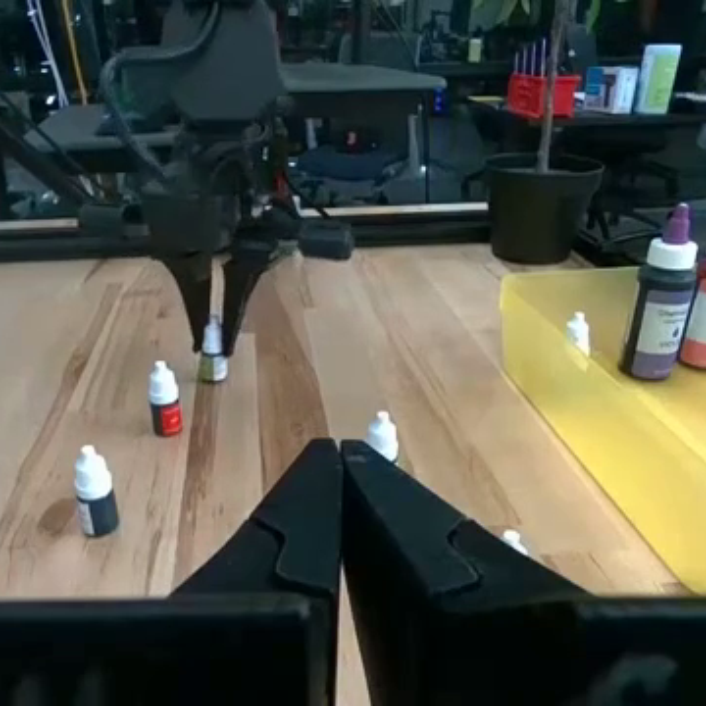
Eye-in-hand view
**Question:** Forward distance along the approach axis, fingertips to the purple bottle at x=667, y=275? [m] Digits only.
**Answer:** 0.316

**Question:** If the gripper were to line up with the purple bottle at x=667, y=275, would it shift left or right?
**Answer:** right

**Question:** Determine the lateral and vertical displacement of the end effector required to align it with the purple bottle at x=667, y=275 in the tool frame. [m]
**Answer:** 0.248 to the right, 0.042 down

